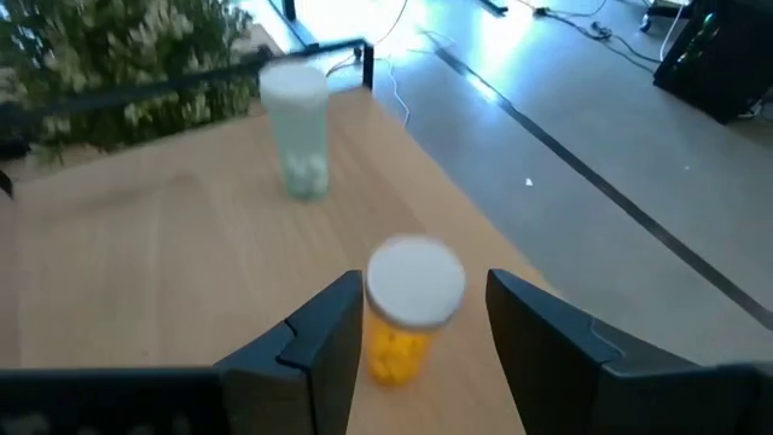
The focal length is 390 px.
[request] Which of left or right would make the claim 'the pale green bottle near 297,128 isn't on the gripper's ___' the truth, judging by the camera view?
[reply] right
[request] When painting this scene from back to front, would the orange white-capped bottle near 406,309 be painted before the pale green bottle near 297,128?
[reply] no
